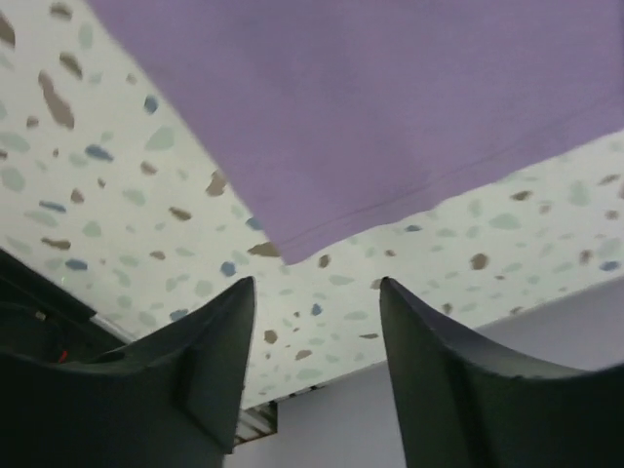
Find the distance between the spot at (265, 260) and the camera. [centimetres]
About 30 centimetres
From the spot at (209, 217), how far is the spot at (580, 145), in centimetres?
About 25 centimetres
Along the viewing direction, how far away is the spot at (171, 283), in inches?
About 12 inches
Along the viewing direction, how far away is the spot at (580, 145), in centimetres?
About 25 centimetres
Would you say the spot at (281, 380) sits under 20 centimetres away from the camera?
No
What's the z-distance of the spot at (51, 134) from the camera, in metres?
About 0.23 metres
